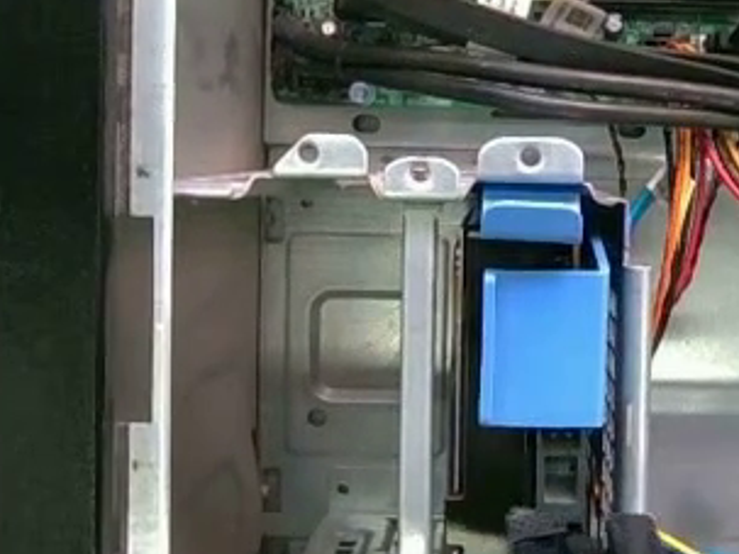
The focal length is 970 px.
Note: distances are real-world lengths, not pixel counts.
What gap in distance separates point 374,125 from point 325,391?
8.8 centimetres

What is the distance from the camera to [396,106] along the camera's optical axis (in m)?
0.30

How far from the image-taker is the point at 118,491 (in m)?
0.16

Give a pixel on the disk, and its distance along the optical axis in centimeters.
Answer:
(547, 345), 16.0 centimeters

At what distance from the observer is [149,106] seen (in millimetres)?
154

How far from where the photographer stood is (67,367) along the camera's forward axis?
152mm

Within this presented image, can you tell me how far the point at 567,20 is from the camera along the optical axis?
23.1cm

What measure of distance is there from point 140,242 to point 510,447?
0.231 feet

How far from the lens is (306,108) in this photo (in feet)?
1.01

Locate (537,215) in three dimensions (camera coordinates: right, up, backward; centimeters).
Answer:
(2.7, 1.0, -15.4)

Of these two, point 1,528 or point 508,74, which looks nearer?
point 1,528

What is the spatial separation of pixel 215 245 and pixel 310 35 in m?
0.06

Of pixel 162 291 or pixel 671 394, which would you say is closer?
pixel 162 291

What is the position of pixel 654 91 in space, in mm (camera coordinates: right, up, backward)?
(68, 44, -220)

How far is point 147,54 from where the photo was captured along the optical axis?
0.500 ft

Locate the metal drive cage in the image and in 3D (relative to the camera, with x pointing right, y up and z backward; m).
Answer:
[342,335], at (-0.008, -0.019, -0.324)

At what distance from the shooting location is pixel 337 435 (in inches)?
12.88

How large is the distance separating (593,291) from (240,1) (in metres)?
0.16

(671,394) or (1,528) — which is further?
(671,394)
